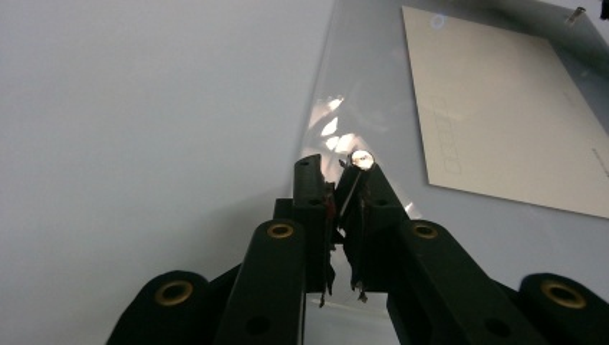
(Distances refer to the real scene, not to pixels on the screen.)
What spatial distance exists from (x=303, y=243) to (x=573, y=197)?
179 millimetres

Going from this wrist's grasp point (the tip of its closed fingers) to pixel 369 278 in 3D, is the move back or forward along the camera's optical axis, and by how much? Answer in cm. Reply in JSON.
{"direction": "back", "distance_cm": 3.1}

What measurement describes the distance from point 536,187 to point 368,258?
5.63 inches

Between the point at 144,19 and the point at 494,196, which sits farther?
the point at 144,19

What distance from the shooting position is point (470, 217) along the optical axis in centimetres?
15.1

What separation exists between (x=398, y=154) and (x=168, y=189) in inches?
4.55

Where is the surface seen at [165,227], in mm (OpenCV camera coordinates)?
(-56, 22, 125)

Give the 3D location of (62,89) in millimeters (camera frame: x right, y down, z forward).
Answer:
(-123, -42, 157)

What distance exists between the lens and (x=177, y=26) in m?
0.203

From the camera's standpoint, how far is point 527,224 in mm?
154

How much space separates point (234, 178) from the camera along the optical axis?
0.143m

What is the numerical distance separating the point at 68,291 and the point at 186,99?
3.99 inches

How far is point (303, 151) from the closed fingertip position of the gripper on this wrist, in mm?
50

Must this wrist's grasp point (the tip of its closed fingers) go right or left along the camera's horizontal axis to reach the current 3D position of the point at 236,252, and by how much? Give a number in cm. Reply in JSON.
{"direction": "left", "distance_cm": 3.7}

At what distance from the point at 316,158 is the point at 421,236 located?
48 millimetres

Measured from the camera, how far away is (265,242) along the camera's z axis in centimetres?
6.9

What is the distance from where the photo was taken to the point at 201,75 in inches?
7.07

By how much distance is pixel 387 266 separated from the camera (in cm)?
8.1

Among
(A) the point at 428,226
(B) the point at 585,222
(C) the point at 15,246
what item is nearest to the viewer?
(A) the point at 428,226

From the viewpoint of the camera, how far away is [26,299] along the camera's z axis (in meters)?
0.104

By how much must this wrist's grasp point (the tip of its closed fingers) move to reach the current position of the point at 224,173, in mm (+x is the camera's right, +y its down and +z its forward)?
(-46, -7, 31)

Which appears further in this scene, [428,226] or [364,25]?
[364,25]

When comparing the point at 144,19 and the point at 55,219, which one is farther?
the point at 144,19

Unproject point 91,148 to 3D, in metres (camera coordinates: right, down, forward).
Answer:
(-0.097, -0.011, 0.141)

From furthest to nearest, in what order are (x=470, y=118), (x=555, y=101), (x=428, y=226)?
(x=555, y=101) > (x=470, y=118) > (x=428, y=226)

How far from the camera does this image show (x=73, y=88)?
0.522 ft

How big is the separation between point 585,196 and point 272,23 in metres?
0.221
